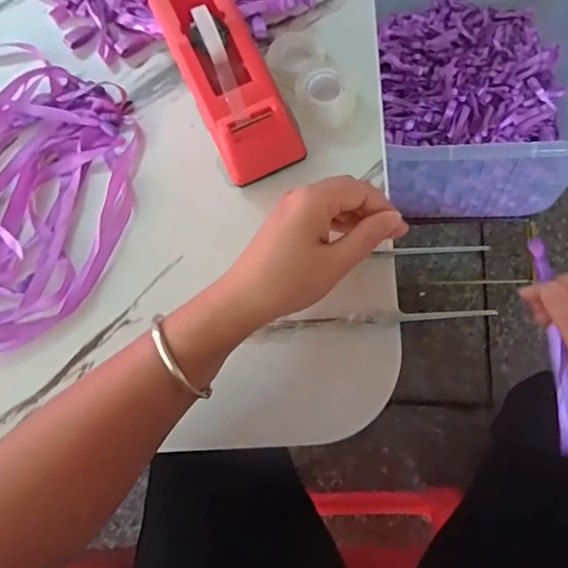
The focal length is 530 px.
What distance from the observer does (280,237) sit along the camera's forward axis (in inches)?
11.94

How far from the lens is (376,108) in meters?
0.414

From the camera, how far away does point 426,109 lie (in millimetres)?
757

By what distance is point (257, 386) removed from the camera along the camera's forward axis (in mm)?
355

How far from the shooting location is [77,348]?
403mm

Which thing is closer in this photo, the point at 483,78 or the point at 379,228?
the point at 379,228

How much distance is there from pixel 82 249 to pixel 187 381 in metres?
0.173

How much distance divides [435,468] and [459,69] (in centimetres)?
73.2

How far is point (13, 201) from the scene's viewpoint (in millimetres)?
443

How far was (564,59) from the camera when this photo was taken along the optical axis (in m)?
0.761

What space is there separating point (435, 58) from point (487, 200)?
276mm

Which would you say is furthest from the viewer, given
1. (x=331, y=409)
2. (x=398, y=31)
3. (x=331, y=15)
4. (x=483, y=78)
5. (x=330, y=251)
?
(x=398, y=31)

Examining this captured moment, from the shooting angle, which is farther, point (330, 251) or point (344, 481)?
point (344, 481)

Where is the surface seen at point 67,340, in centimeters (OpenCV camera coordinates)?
(-15.2, 3.9, 40.6)

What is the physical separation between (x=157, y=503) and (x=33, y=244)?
28.6 centimetres

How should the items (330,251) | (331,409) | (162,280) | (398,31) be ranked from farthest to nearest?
(398,31) > (162,280) > (331,409) > (330,251)

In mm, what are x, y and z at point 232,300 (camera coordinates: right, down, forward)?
(-26, 8, 293)

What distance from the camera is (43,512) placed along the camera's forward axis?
0.925ft

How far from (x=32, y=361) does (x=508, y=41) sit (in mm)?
838

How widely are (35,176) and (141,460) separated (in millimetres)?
255

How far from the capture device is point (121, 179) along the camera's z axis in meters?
0.432

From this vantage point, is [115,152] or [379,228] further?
[115,152]

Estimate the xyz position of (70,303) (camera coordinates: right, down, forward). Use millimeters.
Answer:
(-152, 13, 409)
